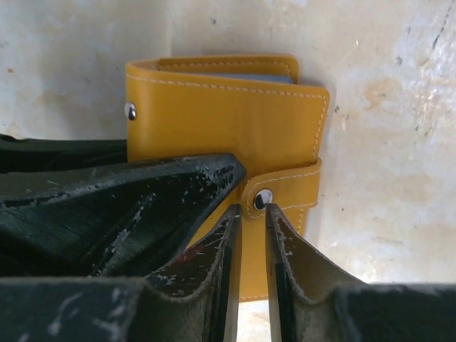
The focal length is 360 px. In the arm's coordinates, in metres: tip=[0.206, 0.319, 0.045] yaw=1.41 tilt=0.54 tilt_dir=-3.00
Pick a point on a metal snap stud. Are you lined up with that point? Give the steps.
Metal snap stud: at (264, 197)
Spot straight below the gripper: (254, 208)
Gap right in the picture ≈ 0.003 m
Gap up in the picture ≈ 0.004 m
Picture right, in the arm's axes = (cos(yaw), sin(yaw)) = (cos(1.41), sin(1.41)) = (0.160, 0.987)
Picture up, in the arm's axes = (-sin(yaw), cos(yaw)) = (-0.987, 0.160)
Move = gap right × picture right + gap up × picture up = 0.003 × (0.160, 0.987) + 0.004 × (-0.987, 0.160) = (-0.003, 0.004) m
New position = tip + move = (0.206, 0.319) + (-0.003, 0.004) = (0.203, 0.323) m
Length of the move = √((-0.003)² + 0.004²) = 0.005 m
Lined up (within 0.02 m)? 0.005 < 0.02, so yes
